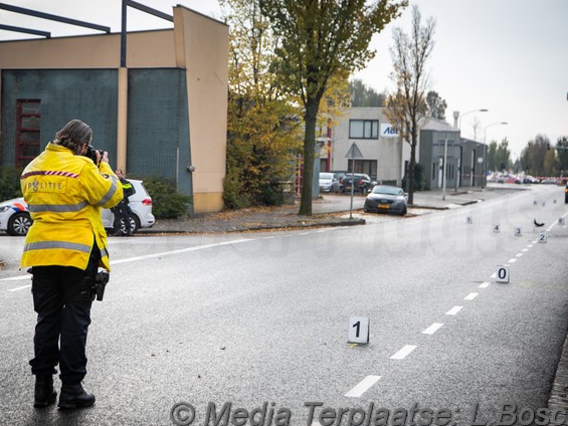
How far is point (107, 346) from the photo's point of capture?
701cm

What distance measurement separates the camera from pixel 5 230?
62.2 feet

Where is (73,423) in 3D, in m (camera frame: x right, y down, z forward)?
(-1.36, 1.37, 4.84)

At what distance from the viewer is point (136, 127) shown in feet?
87.9

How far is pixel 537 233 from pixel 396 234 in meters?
5.20

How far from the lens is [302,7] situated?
28310 mm

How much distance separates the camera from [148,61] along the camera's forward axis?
29.7 meters

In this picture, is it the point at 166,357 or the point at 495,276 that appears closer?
the point at 166,357

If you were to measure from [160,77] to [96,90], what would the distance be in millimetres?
2506

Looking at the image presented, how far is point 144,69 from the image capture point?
26924mm

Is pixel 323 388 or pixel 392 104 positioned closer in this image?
pixel 323 388

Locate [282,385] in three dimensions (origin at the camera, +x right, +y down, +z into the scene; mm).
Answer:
(-8, 1347, 5868)

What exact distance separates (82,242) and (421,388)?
285 cm

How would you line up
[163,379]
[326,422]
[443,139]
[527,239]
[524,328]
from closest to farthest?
[326,422] < [163,379] < [524,328] < [527,239] < [443,139]

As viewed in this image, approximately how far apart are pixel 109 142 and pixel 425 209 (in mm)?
20650

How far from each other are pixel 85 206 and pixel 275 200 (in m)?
29.9

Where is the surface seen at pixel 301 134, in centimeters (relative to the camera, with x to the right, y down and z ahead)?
(79, -366, 3489)

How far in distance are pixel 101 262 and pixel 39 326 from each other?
23.8 inches

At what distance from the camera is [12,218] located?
62.1ft

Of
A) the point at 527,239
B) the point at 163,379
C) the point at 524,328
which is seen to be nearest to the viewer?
the point at 163,379

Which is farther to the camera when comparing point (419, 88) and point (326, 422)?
point (419, 88)

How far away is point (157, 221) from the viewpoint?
79.2 ft

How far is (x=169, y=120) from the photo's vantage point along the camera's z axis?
87.0 ft
